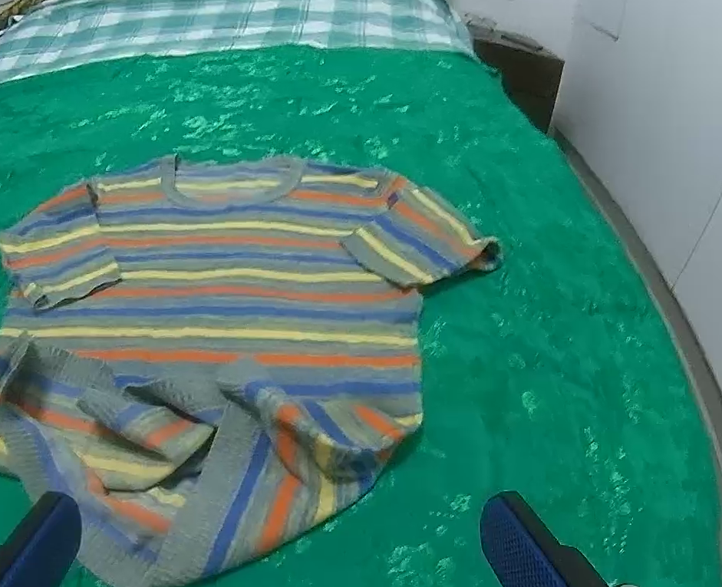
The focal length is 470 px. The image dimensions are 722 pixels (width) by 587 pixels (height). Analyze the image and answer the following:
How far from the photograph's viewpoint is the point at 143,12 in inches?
49.08

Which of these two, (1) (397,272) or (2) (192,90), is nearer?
(1) (397,272)

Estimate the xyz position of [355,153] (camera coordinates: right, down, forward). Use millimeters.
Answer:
(-2, -189, 623)

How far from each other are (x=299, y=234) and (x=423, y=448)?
252mm

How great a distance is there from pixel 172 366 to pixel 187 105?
58.4 centimetres

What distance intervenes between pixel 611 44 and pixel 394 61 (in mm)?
1137

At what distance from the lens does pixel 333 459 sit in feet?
0.909

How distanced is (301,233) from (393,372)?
189mm

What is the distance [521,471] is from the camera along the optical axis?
30.2 centimetres

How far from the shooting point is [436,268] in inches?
17.41

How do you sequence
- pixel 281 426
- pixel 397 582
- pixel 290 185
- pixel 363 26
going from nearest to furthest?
pixel 397 582
pixel 281 426
pixel 290 185
pixel 363 26

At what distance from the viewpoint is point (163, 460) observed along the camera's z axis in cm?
27.3

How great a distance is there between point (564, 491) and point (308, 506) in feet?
0.595

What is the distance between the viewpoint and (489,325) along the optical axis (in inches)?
15.86

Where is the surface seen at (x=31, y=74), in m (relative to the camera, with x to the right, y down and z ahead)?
(-0.903, -0.691, 1.022)

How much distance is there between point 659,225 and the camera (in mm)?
1329

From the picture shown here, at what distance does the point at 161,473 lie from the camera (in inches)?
10.46

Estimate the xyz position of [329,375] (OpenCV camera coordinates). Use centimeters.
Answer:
(-2.3, 6.1, 34.5)

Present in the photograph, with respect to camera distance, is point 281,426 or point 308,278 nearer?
point 281,426

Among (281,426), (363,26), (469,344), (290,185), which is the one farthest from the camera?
(363,26)

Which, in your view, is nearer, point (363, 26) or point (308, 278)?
point (308, 278)

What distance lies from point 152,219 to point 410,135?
0.407 meters

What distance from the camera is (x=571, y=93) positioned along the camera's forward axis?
1844 mm
